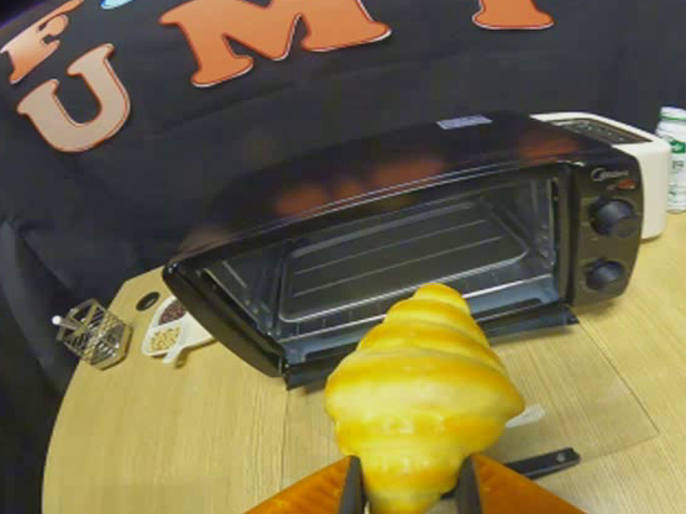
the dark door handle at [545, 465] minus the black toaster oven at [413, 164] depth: -91 mm
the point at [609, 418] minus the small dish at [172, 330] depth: -332 mm
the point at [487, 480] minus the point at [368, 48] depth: -539 mm
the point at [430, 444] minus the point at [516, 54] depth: -503 mm
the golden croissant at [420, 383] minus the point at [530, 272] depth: -221 mm
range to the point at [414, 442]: 120 mm
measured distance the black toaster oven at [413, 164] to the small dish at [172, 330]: 460 mm
